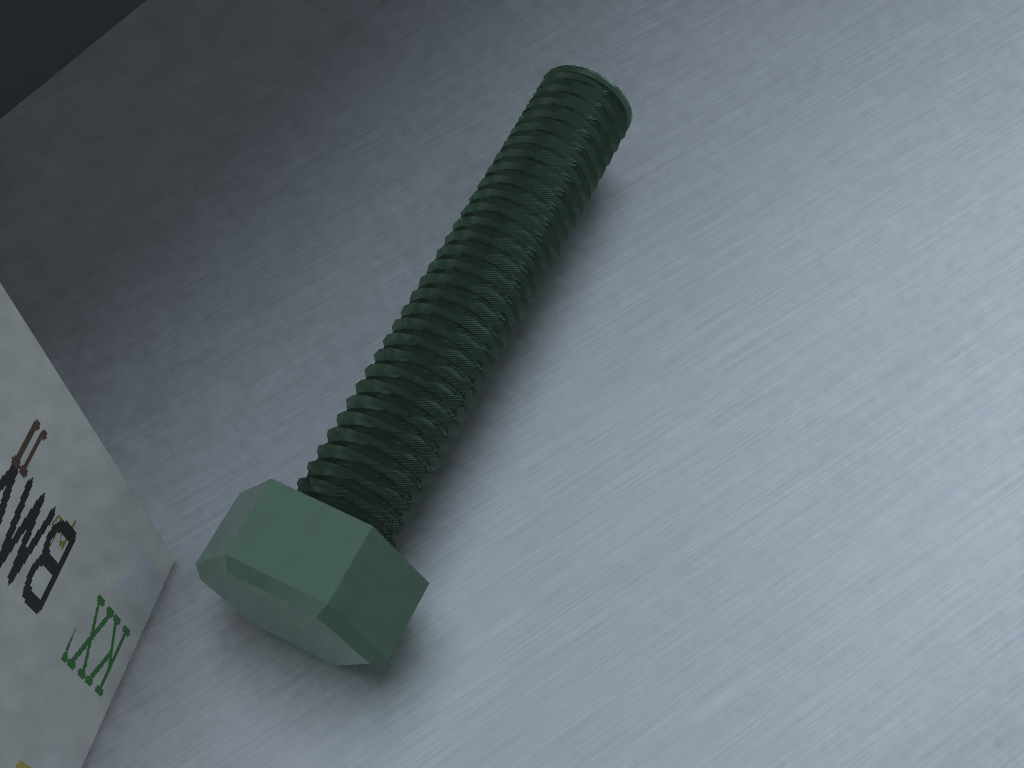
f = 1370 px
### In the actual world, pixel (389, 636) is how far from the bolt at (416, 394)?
~1.6 inches

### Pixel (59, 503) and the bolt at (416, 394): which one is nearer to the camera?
pixel (59, 503)

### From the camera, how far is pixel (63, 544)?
~7.6 inches

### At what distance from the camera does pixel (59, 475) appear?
~7.3 inches

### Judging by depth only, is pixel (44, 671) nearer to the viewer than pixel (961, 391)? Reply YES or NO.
YES

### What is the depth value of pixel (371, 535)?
~8.3 inches

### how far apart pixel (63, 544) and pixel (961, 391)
~6.4 inches

